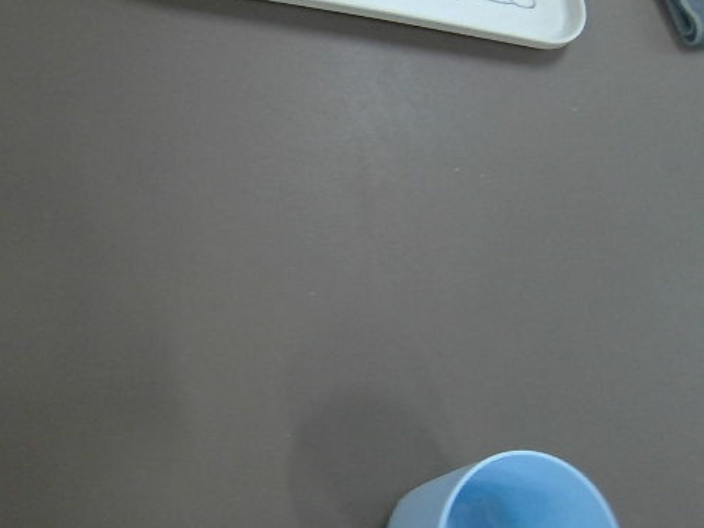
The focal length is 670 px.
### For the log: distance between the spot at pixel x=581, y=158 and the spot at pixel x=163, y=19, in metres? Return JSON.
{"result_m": 0.26}

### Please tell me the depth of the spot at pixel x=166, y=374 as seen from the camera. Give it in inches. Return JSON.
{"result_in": 12}

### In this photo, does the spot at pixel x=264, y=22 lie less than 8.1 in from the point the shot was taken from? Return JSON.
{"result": false}

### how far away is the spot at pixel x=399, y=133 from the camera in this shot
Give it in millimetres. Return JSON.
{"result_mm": 384}

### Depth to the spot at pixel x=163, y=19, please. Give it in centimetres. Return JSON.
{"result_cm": 36}

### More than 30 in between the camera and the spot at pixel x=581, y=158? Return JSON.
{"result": false}

